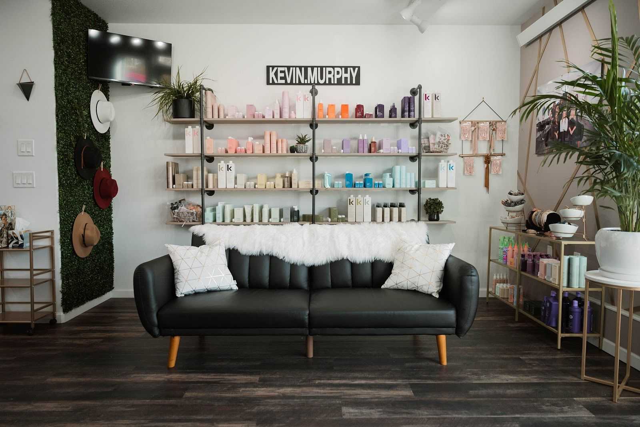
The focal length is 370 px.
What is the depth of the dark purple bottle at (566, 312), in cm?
284.0
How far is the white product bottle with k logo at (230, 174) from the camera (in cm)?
393.0
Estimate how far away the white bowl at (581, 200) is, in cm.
264.6
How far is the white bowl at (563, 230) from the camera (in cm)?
283.2
